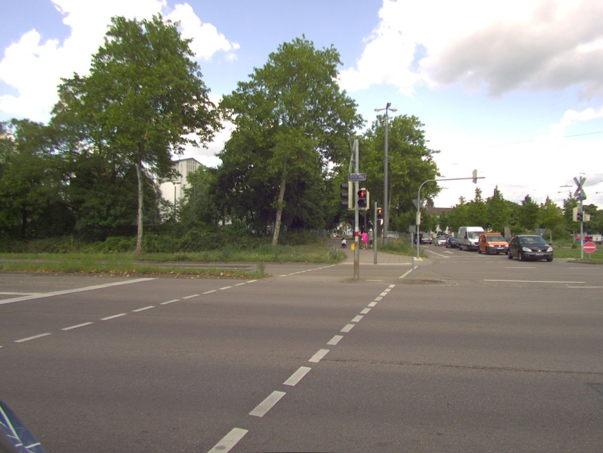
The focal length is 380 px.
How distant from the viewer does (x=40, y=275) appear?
12.9m

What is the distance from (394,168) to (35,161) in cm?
2736

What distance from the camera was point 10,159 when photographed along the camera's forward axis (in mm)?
26332

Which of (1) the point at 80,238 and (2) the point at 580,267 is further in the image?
(1) the point at 80,238

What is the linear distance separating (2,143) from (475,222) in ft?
162

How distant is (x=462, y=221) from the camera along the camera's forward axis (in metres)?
55.0

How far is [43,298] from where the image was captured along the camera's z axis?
836 cm

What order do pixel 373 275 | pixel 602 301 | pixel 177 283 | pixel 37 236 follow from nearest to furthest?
pixel 602 301
pixel 177 283
pixel 373 275
pixel 37 236

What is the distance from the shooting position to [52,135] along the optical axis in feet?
82.1

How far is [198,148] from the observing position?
2431 centimetres

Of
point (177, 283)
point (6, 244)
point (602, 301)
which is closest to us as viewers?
point (602, 301)

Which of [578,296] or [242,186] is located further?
[242,186]

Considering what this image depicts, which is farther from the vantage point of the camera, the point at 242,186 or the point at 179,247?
the point at 242,186

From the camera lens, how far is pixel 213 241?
2801cm

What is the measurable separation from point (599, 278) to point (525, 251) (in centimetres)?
1049

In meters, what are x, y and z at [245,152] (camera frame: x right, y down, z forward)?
(-3.89, -4.96, 26.06)

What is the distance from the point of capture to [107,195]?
2659 centimetres

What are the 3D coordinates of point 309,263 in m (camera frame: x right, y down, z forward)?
(0.42, 1.91, 20.03)

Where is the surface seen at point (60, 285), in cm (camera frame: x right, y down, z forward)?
(-675, 160, 1051)

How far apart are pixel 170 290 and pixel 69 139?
2106 cm

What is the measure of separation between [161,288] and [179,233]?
21.1m

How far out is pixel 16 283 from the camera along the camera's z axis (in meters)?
10.9

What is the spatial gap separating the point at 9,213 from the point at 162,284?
77.2ft
